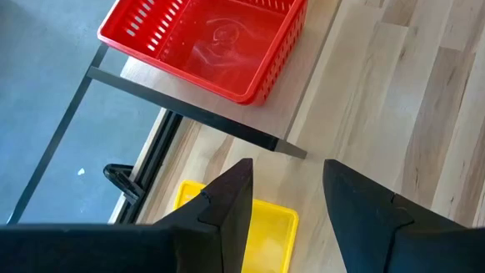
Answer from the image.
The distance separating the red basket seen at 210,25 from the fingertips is 8.5 inches.
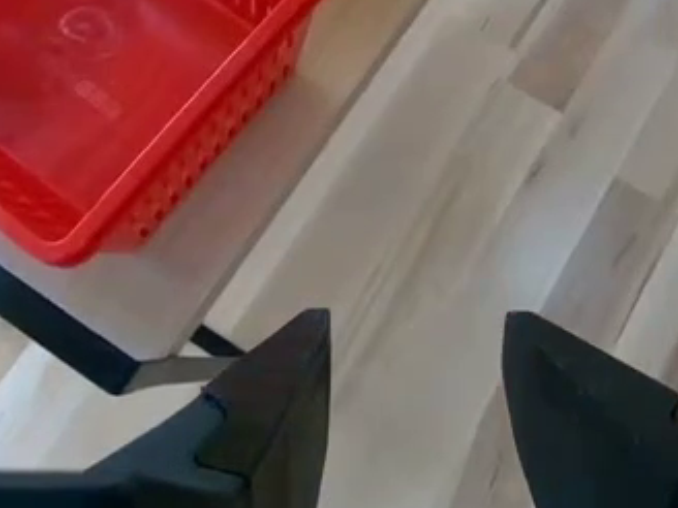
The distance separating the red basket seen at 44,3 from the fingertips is 8.4 inches.
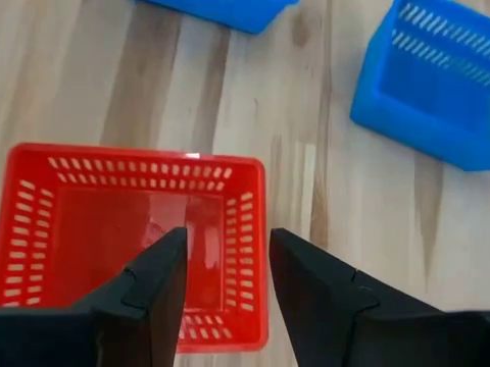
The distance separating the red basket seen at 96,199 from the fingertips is 6.4 inches.
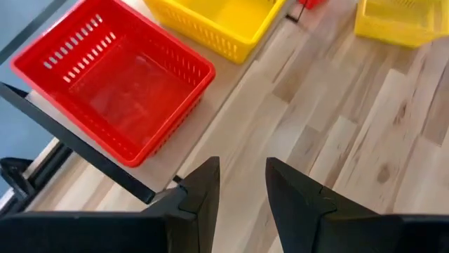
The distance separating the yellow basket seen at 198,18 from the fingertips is 7.0 inches.
